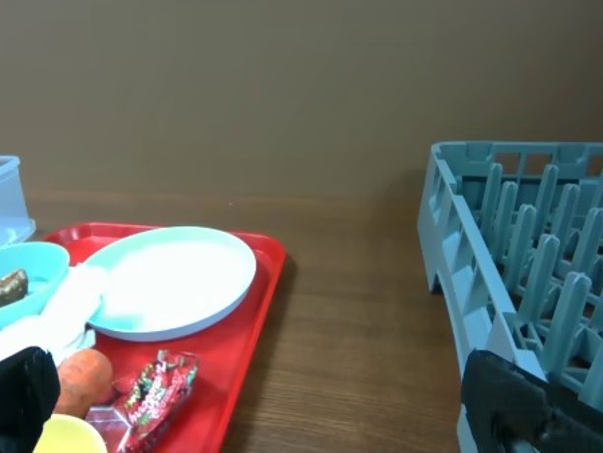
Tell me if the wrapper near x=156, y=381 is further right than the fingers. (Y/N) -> N.
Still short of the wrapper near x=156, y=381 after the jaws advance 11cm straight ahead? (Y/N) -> Y.
